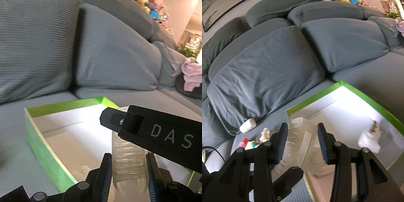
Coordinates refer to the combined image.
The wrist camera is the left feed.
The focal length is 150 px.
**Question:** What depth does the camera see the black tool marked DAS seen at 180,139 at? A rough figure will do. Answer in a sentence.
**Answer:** The z-distance from the camera to the black tool marked DAS seen at 180,139 is 2 inches.

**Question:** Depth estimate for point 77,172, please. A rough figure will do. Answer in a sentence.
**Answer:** Point 77,172 lies at roughly 9 inches from the camera.

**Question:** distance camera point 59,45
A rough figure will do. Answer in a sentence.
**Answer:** In this image, the depth of point 59,45 is roughly 16 inches.

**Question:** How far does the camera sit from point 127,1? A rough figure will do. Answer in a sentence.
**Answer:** Point 127,1 lies at roughly 29 inches from the camera.

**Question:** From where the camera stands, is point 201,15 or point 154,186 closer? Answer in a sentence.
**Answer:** Checking point 201,15 against point 154,186, the one with less depth is point 154,186.

